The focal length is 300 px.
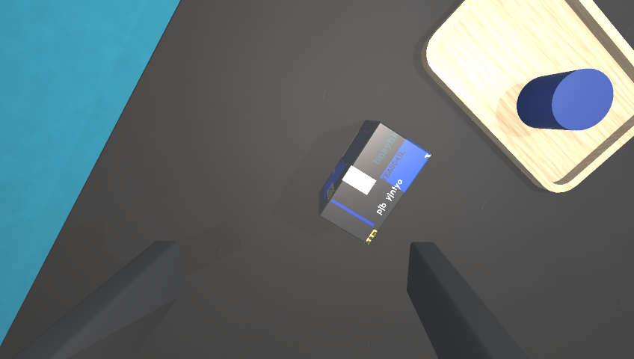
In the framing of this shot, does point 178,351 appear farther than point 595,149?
Yes

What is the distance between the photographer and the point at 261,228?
0.923ft

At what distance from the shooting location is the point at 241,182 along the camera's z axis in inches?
10.72

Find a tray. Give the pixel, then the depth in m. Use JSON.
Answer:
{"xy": [522, 51], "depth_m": 0.243}

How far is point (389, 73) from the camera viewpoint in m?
0.251

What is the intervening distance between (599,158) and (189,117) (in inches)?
13.90

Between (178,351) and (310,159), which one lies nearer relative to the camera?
(310,159)

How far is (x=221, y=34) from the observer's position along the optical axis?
0.246 metres

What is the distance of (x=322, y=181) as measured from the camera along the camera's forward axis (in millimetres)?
271

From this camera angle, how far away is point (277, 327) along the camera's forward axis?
11.96 inches

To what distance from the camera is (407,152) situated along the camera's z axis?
0.200 meters

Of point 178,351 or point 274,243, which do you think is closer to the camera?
point 274,243

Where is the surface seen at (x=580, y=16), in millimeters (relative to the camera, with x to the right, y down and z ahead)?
(209, -129, 236)

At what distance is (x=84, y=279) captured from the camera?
0.295 m

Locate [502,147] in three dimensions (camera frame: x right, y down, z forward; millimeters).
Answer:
(161, -28, 258)

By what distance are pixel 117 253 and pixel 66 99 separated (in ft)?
3.519

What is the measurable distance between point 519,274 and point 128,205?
1.241ft

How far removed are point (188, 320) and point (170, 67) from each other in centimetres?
24.4

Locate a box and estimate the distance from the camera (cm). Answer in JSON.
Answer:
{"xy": [370, 179], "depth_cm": 20.4}

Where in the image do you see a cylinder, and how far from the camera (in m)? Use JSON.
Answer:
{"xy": [566, 100], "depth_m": 0.213}
